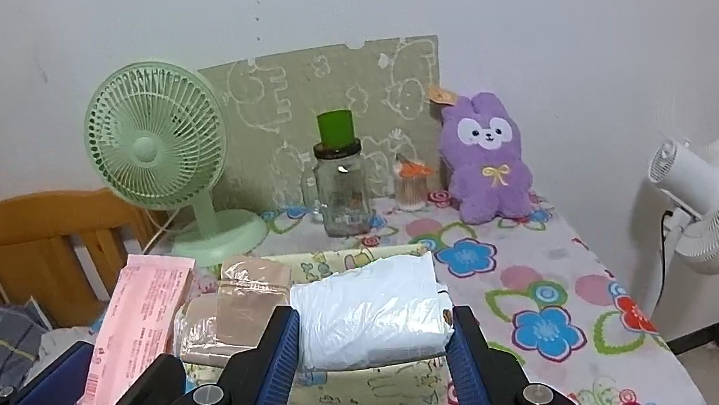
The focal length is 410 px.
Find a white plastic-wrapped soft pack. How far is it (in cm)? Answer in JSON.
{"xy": [376, 315], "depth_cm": 11.3}
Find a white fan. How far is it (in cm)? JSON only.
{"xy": [709, 219], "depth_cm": 56.4}
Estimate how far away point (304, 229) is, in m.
0.663
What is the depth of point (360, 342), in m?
0.111
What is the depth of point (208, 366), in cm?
11.8
